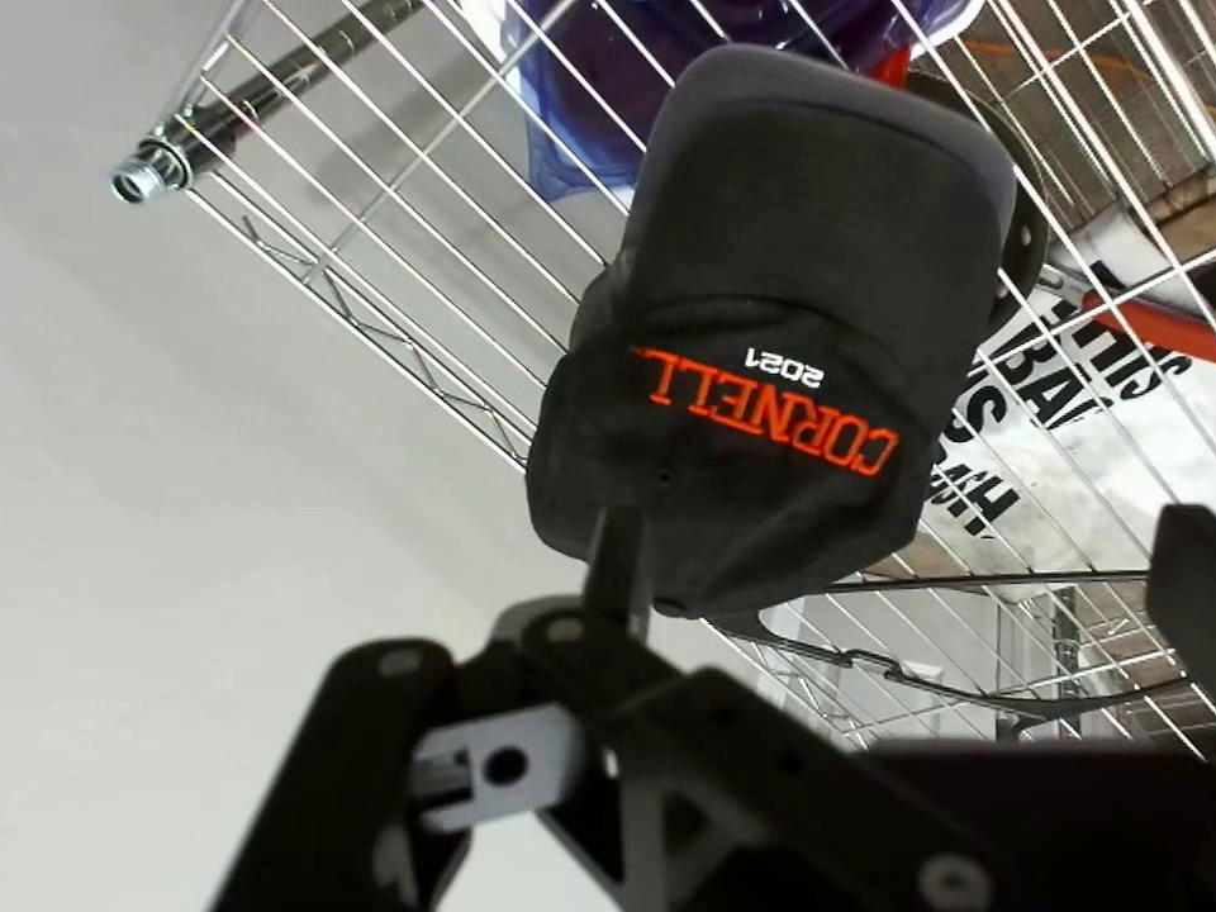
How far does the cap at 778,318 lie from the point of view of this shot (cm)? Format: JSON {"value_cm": 36.5}
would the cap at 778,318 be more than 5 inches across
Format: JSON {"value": true}
